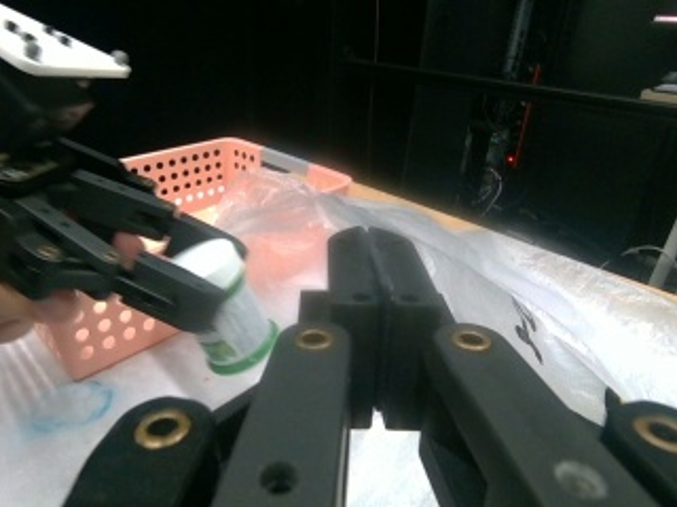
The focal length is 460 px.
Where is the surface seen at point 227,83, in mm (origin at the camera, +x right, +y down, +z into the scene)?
(-358, -548, 1467)

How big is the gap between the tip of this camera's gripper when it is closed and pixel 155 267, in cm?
10.5

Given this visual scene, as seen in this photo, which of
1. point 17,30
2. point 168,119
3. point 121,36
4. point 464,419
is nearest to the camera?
point 464,419

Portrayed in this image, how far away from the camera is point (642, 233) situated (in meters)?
1.51

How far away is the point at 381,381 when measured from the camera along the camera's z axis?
0.09 m

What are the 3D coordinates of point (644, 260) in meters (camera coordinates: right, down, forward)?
(0.995, 0.024, 1.508)

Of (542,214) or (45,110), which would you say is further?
(542,214)

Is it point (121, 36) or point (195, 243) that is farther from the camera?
point (121, 36)

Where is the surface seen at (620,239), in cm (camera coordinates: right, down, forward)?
(95.9, -4.7, 157.3)

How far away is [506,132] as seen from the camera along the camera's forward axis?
183.2 cm

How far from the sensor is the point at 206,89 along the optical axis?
1.42m

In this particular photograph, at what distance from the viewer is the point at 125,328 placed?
317 mm

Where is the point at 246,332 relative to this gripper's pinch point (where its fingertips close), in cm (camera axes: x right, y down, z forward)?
(-4.8, 2.7, 9.4)

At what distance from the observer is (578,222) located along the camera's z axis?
170.9 cm

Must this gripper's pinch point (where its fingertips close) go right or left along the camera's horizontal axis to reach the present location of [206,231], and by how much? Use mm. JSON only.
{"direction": "left", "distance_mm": 73}

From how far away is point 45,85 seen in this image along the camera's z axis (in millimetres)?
173

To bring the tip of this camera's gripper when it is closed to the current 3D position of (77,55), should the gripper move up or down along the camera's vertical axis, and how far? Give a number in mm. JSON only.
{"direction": "up", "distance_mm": 86}

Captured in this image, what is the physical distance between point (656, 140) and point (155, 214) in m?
1.63

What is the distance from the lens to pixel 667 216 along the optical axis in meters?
1.43

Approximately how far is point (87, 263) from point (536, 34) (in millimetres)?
1925

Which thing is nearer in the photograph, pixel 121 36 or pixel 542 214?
pixel 121 36

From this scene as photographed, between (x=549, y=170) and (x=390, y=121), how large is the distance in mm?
681

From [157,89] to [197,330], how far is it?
1286mm

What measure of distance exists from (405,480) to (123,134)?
1269 mm

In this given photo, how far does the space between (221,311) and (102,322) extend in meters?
0.15

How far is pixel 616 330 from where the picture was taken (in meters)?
0.35

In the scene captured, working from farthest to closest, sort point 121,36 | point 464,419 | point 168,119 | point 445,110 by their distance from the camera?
point 445,110, point 168,119, point 121,36, point 464,419
